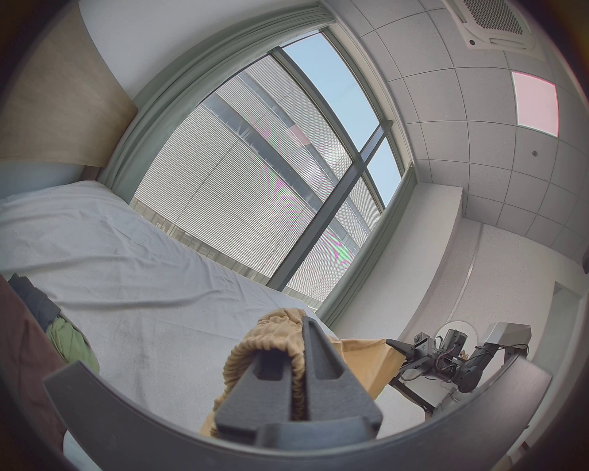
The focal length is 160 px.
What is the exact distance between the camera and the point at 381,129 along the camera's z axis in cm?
174.2

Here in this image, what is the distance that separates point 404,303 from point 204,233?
219.6 cm

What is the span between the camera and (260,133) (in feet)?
3.63

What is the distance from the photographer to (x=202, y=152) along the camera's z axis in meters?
0.93

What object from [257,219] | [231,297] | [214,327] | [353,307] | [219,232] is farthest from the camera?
[353,307]

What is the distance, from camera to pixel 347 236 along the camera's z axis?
1844mm

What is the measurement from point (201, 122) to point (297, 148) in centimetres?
80.8

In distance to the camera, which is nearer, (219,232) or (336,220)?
(219,232)

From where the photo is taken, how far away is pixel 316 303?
185.2cm

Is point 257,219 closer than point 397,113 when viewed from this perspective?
Yes

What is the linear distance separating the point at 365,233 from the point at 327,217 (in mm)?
825

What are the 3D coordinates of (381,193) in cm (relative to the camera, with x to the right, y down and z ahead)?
(126.4, -60.4, 207.4)

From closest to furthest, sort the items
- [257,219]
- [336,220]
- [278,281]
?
1. [257,219]
2. [278,281]
3. [336,220]

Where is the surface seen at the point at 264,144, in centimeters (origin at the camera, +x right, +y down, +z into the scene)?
(-23.5, -72.5, 115.1)

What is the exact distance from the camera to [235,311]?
0.65 metres

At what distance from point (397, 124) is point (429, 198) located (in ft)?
4.05

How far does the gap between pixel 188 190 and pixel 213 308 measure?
0.82 metres

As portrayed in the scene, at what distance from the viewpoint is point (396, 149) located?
6.589 ft

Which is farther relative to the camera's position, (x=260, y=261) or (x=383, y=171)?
(x=383, y=171)

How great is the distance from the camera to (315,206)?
5.220 feet

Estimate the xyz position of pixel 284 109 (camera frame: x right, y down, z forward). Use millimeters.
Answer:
(-81, -1081, 1135)

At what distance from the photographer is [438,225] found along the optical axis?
5.681 ft

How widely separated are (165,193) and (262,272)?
1037 mm
